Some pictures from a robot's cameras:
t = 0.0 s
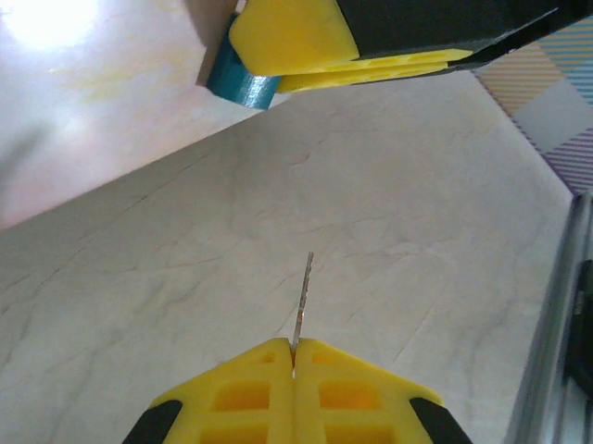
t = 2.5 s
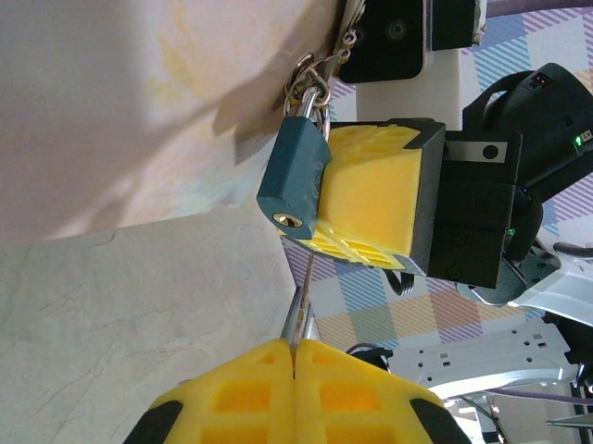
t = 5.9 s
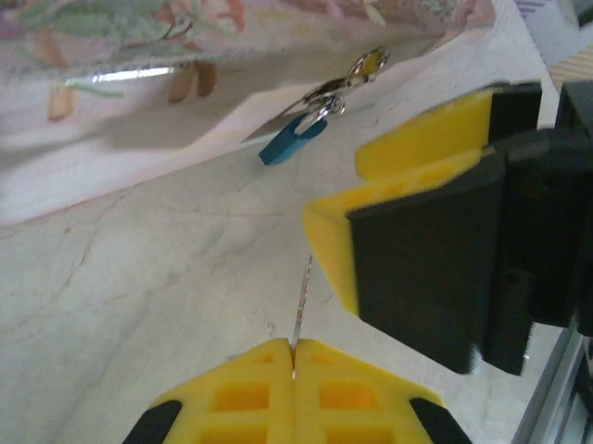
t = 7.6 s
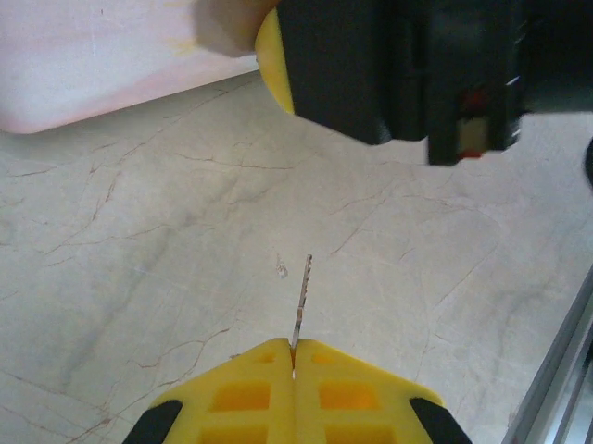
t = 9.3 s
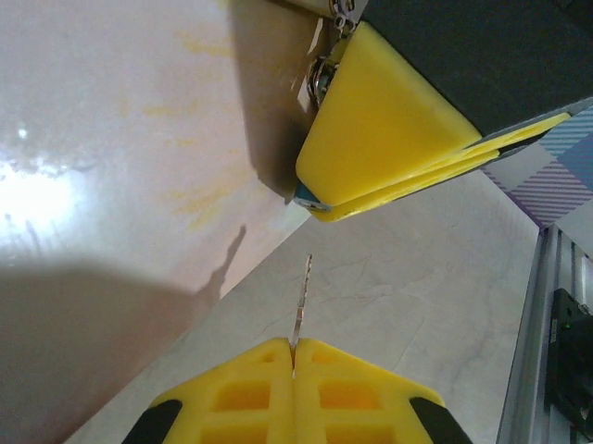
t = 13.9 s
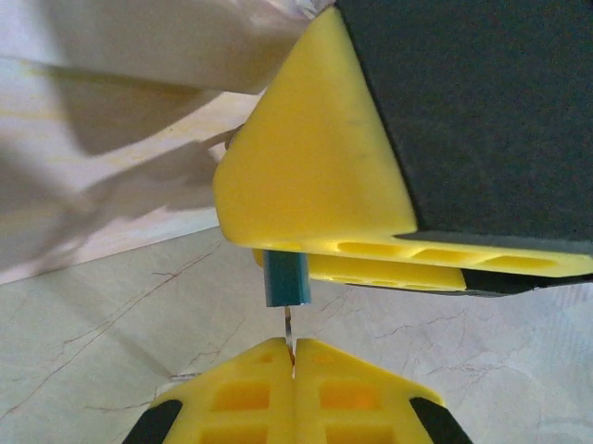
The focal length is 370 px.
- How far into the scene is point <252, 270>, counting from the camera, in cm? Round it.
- About 14 cm
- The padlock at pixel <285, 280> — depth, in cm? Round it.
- About 8 cm
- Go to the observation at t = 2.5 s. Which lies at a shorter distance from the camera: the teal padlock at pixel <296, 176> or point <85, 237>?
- The teal padlock at pixel <296, 176>
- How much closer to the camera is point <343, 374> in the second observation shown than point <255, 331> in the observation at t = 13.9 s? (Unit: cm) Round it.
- 6 cm
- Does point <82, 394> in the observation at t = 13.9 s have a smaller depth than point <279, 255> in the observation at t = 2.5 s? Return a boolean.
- True
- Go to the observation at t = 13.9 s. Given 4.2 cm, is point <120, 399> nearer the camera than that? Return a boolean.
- False
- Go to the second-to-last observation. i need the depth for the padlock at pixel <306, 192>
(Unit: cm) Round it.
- About 10 cm
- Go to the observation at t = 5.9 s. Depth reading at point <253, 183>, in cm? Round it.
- About 18 cm
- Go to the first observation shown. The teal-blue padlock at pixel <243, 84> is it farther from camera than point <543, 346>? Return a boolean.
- False
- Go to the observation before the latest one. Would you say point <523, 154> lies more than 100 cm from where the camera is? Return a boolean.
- False
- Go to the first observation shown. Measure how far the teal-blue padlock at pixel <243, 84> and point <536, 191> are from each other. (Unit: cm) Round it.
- About 50 cm
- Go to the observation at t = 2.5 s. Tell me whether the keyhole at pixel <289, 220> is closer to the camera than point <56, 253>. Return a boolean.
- True
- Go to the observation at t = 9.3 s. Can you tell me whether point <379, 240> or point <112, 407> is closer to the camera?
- Point <112, 407>
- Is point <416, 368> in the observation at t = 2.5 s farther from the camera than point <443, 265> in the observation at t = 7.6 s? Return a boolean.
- True
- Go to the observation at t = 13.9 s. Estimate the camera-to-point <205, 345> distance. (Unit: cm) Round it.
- About 11 cm
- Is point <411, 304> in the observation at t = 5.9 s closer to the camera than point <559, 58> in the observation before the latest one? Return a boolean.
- False
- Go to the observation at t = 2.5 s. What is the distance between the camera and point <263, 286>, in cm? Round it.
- About 53 cm
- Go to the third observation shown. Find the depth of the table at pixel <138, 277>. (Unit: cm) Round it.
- About 14 cm
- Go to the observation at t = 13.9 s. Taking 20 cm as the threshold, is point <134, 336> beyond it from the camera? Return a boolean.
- False
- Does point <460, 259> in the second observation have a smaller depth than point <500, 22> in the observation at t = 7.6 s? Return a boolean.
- False
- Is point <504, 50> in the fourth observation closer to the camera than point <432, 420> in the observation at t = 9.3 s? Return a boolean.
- False
